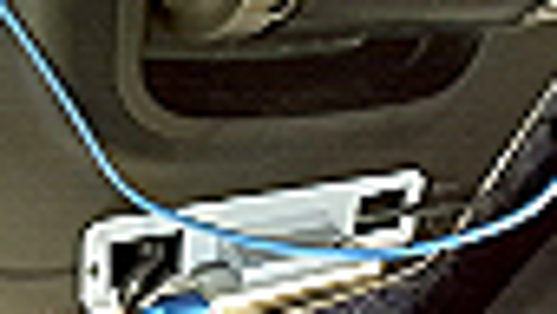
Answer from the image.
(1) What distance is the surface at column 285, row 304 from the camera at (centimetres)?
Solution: around 33.8 cm
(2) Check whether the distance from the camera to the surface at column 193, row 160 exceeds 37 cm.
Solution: no
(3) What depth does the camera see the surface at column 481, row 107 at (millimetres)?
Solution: around 402 mm
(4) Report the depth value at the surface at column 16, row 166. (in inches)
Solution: around 9.4 in
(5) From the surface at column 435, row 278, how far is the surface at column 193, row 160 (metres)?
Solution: around 0.941 m
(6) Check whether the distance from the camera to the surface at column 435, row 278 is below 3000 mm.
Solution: yes
